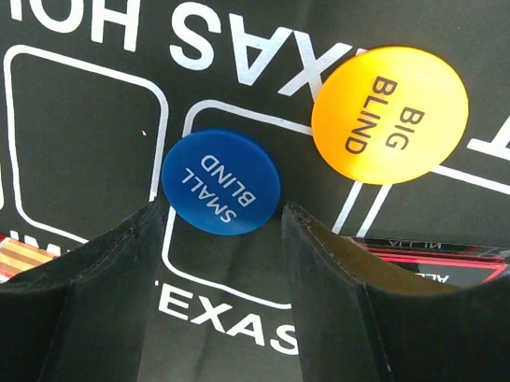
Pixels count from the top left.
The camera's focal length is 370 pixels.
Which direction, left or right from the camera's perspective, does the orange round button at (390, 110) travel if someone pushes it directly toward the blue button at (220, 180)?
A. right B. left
B.

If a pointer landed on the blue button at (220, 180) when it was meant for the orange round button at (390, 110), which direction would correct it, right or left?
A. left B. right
B.

